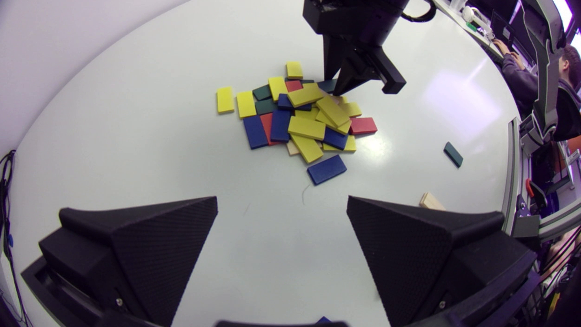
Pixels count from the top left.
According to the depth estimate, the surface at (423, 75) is 34.0 cm from the camera.
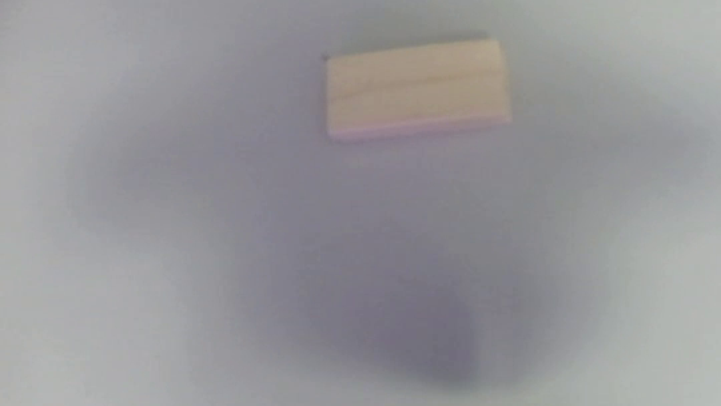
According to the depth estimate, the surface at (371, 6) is 15.1 cm from the camera.
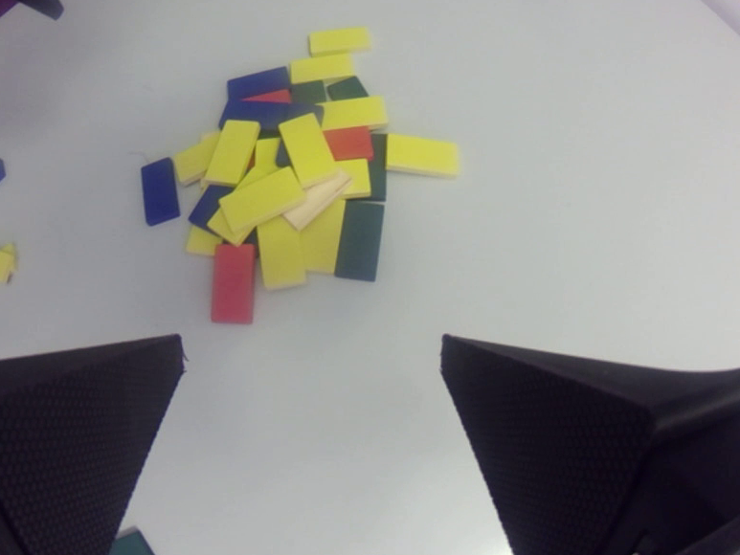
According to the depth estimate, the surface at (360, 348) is 21.9 cm from the camera.
